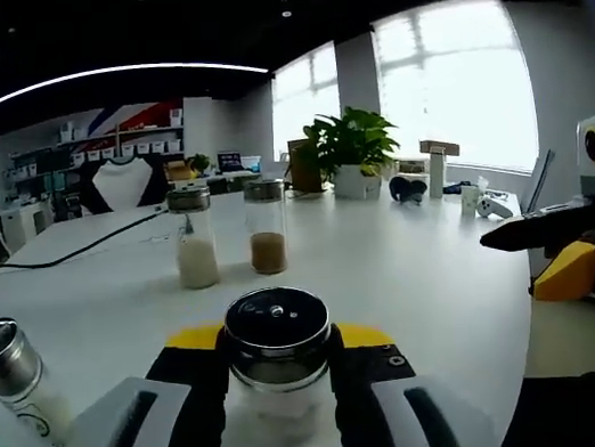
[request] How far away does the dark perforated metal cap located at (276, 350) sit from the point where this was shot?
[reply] It's roughly 7.9 cm from the lens.
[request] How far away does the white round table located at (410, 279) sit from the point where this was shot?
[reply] It's roughly 28.2 cm from the lens.
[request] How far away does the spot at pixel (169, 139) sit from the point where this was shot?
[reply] It's roughly 414.2 cm from the lens.
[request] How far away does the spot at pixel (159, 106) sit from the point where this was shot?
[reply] It's roughly 395.2 cm from the lens.
